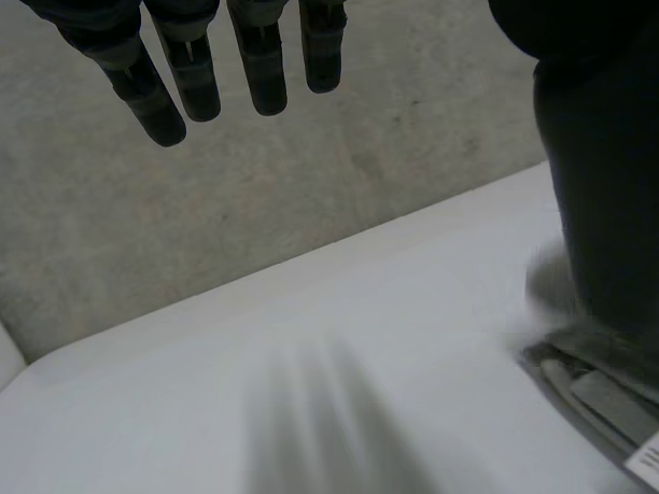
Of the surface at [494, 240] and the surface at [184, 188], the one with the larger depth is the surface at [184, 188].
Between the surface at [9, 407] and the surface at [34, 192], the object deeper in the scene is the surface at [34, 192].
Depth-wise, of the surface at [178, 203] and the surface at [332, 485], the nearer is the surface at [332, 485].
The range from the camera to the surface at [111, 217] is 62.7 cm.
